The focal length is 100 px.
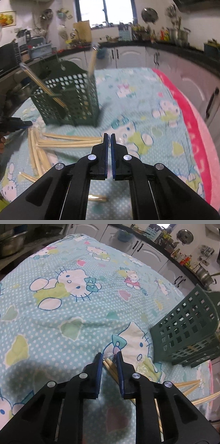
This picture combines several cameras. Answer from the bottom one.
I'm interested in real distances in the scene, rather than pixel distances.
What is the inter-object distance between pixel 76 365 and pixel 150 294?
0.847ft

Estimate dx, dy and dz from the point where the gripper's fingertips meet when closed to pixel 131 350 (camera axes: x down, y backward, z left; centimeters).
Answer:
(-0.8, -1.3, -3.4)

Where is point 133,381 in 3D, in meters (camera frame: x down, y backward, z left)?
(0.037, -0.075, -0.019)

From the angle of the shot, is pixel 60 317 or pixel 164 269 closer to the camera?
pixel 60 317

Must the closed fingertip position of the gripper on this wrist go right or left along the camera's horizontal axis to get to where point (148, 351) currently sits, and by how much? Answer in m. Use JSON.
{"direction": "right", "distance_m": 0.066}

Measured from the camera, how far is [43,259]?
0.157m

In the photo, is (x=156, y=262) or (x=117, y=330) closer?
(x=117, y=330)

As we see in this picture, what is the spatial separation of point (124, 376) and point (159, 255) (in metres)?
1.396

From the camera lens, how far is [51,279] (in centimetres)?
14.0

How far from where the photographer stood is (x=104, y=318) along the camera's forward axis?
0.491 feet

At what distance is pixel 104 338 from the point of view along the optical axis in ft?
0.440

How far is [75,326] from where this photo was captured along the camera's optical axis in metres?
0.124

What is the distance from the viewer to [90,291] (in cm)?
16.4

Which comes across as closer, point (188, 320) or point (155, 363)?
point (188, 320)

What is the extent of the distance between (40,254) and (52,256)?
0.043 m

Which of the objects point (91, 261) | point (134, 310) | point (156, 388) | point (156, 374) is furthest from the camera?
point (91, 261)

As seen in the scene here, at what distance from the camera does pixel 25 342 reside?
0.285 ft

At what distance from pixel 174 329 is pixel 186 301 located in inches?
1.87

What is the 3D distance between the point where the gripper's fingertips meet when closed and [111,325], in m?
0.047

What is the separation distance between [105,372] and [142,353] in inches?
2.62

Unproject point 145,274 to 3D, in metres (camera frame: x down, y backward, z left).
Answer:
(-0.234, -0.345, -0.142)

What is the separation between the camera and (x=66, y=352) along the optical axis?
105 millimetres

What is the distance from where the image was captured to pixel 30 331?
0.094 meters

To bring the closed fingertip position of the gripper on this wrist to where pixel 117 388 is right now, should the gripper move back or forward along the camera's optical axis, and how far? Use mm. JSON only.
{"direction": "back", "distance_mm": 21}

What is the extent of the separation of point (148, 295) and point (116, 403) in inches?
10.02

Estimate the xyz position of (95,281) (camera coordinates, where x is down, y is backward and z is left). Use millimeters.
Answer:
(-100, -183, 29)

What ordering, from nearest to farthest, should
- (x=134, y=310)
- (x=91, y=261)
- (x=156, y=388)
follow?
(x=156, y=388)
(x=134, y=310)
(x=91, y=261)
